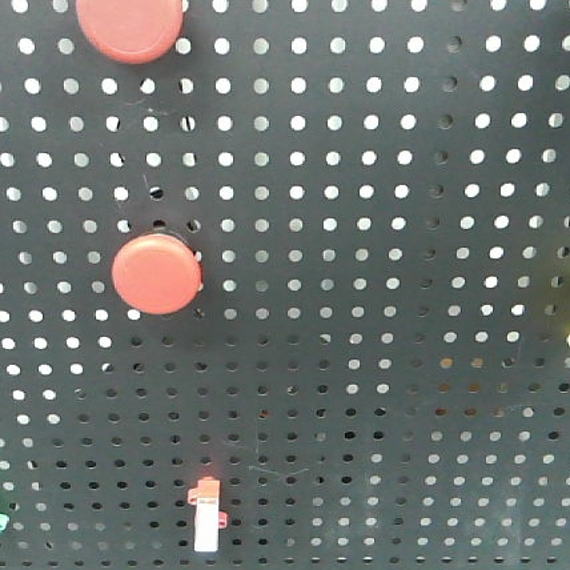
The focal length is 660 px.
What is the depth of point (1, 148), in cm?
28.5
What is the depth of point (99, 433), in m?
0.354
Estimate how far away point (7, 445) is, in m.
0.360
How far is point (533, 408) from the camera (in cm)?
35.2
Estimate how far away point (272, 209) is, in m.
0.299
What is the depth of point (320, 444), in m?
0.361
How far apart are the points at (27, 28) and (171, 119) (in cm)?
6.7
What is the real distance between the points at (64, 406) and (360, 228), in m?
0.180
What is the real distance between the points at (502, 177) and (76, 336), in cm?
21.6
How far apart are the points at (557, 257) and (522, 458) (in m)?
0.123
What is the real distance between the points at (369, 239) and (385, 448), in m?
0.128
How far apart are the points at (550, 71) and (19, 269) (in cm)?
25.3
